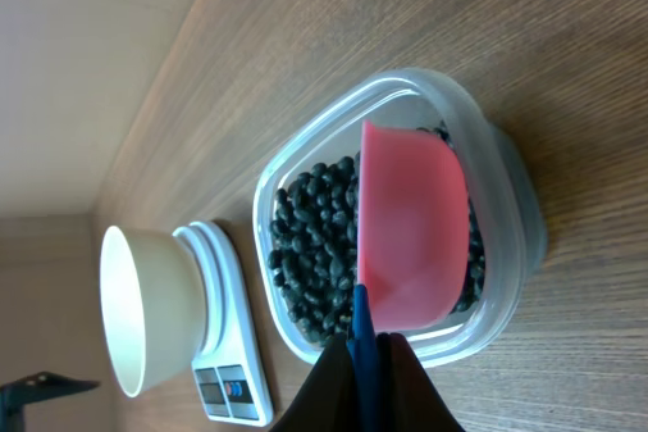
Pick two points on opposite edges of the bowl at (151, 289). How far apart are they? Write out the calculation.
True span ≈ 13.8 cm
Opposite edges: (144, 231), (163, 380)
Span in pixels = √((163 − 144)² + (380 − 231)²) = 150 px
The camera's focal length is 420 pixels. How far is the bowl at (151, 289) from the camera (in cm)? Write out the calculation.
Depth = focal length × true span / span in pixels = 420 × 13.8 / 150 = 38.6 cm
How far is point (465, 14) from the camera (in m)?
0.222
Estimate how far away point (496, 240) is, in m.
0.139
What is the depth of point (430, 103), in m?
0.154
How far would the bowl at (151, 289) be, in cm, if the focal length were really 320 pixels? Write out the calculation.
Depth = focal length × true span / span in pixels = 320 × 13.8 / 150 = 29.4 cm
